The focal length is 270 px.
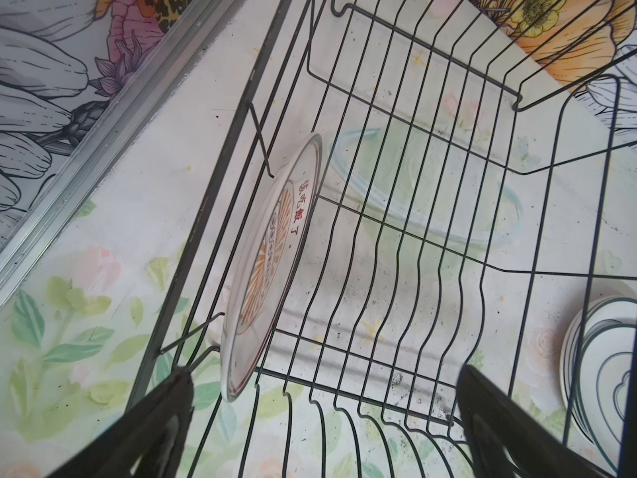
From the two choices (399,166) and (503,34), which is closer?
(399,166)

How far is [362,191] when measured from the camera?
12.17 inches

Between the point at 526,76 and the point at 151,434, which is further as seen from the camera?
the point at 526,76

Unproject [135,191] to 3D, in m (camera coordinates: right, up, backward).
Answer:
(-0.182, 0.044, -0.272)

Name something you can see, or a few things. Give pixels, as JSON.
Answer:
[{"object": "orange sunburst plate", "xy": [261, 265]}]

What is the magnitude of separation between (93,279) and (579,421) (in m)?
0.563

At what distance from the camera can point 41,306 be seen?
10.00 inches

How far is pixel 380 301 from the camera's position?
0.306m

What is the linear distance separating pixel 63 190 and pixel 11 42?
143 mm

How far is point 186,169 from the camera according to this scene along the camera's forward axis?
28.2cm

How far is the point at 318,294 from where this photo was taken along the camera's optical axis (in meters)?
0.296

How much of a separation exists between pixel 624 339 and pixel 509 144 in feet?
0.925

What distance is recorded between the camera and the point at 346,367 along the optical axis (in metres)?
0.296

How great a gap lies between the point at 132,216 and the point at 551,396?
0.531 m

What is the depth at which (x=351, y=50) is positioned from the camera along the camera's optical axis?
317mm

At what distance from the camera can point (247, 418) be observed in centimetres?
27.9

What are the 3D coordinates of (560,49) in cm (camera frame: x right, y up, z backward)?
(33.3, 24.3, -35.0)

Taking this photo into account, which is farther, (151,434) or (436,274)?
(436,274)
